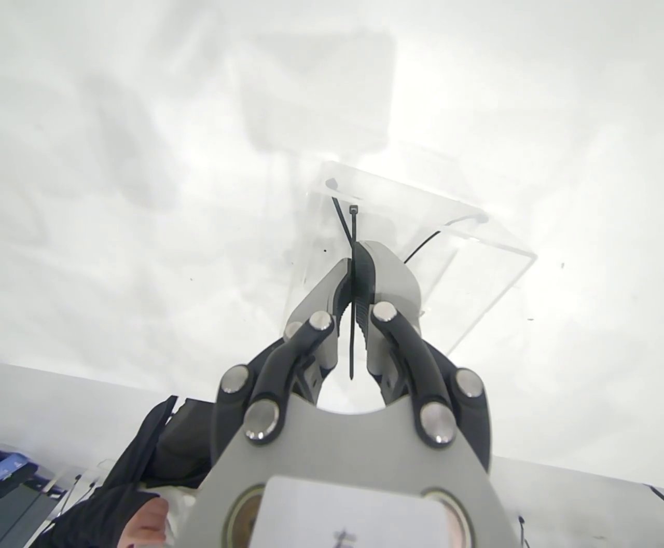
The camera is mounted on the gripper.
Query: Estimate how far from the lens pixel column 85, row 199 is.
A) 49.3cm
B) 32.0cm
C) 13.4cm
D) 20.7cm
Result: C
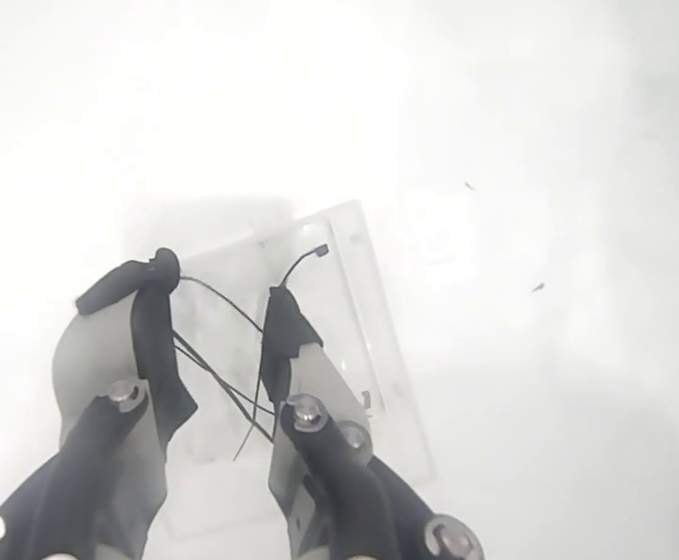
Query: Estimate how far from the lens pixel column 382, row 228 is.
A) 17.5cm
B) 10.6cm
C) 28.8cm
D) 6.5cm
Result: A
